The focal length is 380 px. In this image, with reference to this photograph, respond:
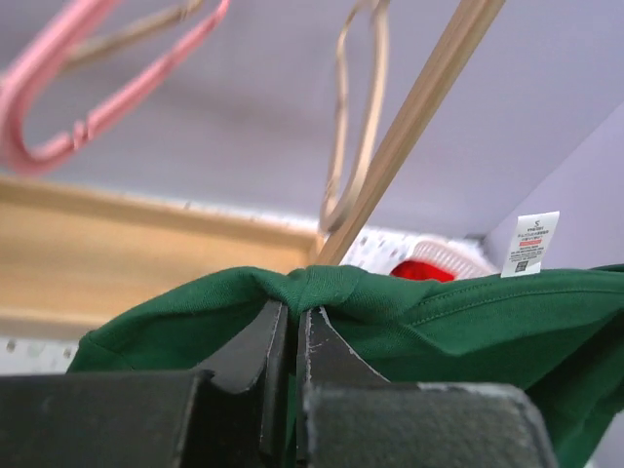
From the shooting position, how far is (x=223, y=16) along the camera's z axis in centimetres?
51.2

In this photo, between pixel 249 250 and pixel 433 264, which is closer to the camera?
pixel 433 264

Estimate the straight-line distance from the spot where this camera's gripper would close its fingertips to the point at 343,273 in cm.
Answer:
2.5

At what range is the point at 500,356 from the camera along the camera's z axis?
16.6 centimetres

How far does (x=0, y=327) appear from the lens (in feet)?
1.562

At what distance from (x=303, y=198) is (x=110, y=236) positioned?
1.265ft

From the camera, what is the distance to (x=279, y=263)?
2.365 ft

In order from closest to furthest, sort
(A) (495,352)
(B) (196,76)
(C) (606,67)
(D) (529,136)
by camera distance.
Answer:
(A) (495,352)
(B) (196,76)
(C) (606,67)
(D) (529,136)

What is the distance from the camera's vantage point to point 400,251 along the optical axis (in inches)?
34.43

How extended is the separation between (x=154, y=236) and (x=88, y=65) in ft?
0.920

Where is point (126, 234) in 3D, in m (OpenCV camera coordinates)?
(-0.328, -0.005, 0.645)

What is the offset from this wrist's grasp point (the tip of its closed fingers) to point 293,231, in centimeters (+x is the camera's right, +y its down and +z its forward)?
(-3.8, -3.5, 57.4)

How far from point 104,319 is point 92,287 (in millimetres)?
95

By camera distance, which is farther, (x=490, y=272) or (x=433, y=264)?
(x=490, y=272)

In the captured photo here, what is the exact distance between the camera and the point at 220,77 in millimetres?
609

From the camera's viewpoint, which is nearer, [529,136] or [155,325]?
[155,325]

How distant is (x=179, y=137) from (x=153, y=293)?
281 millimetres

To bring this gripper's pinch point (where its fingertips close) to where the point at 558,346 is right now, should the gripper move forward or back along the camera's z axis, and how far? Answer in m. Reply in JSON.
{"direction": "forward", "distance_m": 0.025}

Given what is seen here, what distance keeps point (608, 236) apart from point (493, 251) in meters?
0.290

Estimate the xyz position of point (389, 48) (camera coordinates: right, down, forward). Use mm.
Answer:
(115, -306, 611)

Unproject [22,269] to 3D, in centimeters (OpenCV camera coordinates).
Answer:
(-43.1, 4.7, 54.8)

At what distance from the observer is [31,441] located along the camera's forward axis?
0.098ft

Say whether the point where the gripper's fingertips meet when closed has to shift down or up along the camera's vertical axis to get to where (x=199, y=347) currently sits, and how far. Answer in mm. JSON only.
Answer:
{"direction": "down", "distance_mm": 18}

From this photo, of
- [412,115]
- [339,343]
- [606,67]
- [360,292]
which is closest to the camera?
[339,343]

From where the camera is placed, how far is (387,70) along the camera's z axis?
0.639 metres

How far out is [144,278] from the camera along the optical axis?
1.989 feet

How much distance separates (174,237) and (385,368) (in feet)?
1.959
